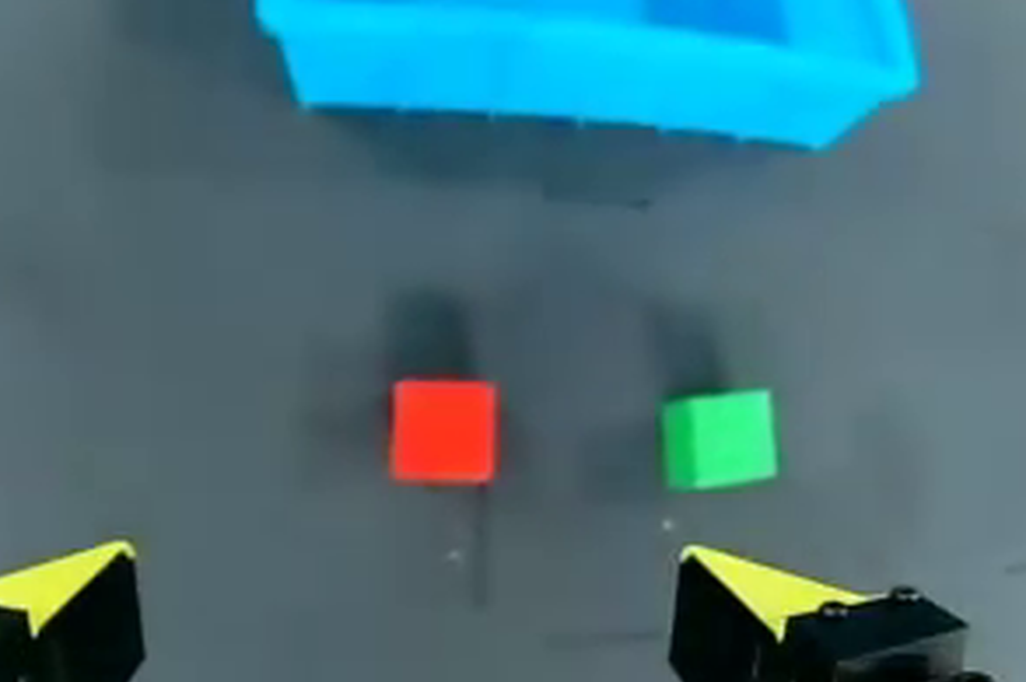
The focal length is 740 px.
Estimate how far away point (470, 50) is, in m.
0.229
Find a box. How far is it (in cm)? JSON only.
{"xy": [583, 78], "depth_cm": 24.1}
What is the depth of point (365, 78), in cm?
25.5
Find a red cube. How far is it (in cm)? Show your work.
Position in the image: (439, 431)
Edges: (390, 433), (498, 433)
Size in the image = 498 - 390 = 108 px
Physical size: about 3.4 cm
Distance from the camera = focal length * physical size / size in the image = 740 * 3.4 / 108 = 23.3 cm
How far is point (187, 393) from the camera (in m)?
0.254
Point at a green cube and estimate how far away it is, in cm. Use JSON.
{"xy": [723, 438], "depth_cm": 22.6}
